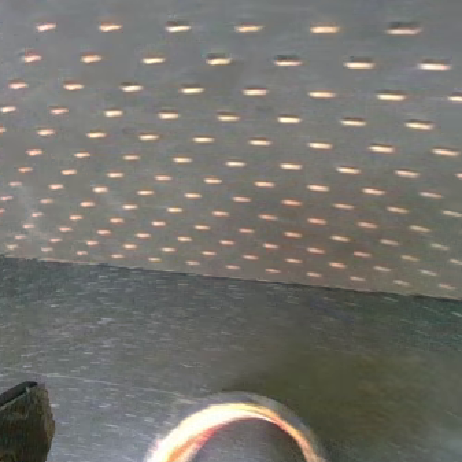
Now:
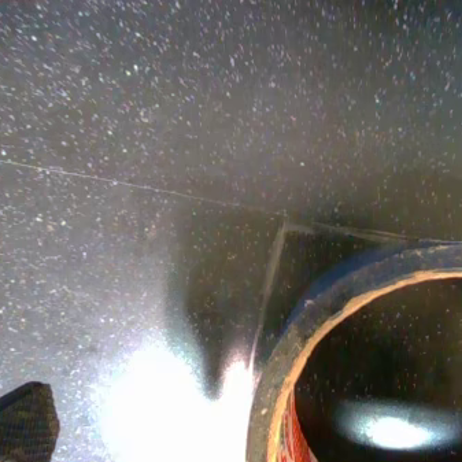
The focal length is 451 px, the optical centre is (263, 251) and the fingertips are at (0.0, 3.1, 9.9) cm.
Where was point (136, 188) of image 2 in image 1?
[97, 383]
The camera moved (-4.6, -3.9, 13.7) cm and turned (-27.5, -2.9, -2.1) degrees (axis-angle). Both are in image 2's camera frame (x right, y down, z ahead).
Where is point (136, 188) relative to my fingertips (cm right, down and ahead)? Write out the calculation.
Same point in image 1: (97, 383)
Lens distortion: small
Without the rotation = (97, 383) rotated by (27.5, 2.9, 2.1) degrees = (125, 156)
Shift in y = 156 - 188 = -32 px
Pixels from centre = 156 - 251 = -95 px
Depth = (focal length · move down - pixels from centre · move ahead) / shift = (451 · (-3.9) - (-95) · 13.7) / (-32) = (-1758.9 - (-1301.5)) / (-32) = -457.4 / (-32) = 14.3 cm
Right of the camera = (x - centre x) · depth / focal length = (136 - 263) · 14.3 / 451 = -4.0 cm
Down from the camera = (y - centre y) · depth / focal length = (188 - 251) · 14.3 / 451 = -2.0 cm
From the fingertips = (right, down, depth) - fingertips = (-4.0, -2.0, 14.3) - (0.0, 3.1, 9.9) = (-4.0, -5.1, 4.4) cm
Would closing now pinch that exact spot? no
